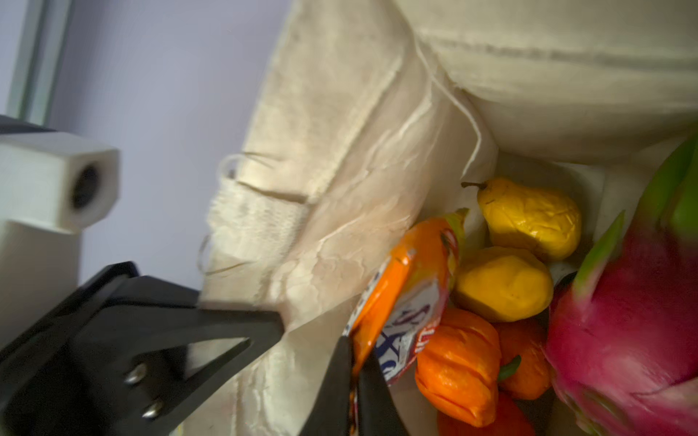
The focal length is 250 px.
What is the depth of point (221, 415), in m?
0.151
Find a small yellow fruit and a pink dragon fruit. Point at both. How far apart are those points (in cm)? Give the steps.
Small yellow fruit: pixel (505, 280), depth ≈ 17.1 cm
Pink dragon fruit: pixel (621, 347), depth ≈ 12.2 cm
Gap across the image ≈ 3.3 cm
Depth gap = 17.1 - 12.2 = 4.9 cm
Total distance = √(gap across the image² + depth gap²) = √(3.3² + 4.9²) = 5.9 cm
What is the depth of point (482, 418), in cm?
15.6
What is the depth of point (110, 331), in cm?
10.6
